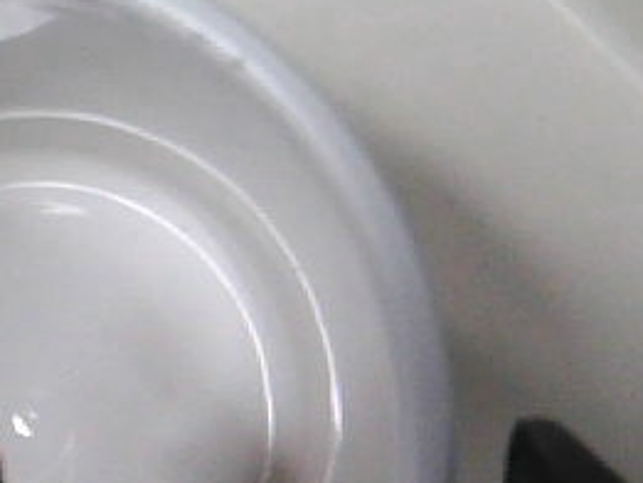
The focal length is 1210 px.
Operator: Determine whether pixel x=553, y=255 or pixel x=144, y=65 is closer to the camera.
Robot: Pixel x=144, y=65 is closest.
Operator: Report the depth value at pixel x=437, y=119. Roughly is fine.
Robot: Its depth is about 20 cm.
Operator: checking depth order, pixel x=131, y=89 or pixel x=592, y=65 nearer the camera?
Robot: Pixel x=131, y=89 is in front.
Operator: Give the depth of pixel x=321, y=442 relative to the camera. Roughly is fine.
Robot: 20 cm, roughly.
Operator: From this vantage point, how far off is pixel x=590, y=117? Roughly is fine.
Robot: About 21 cm from the camera.
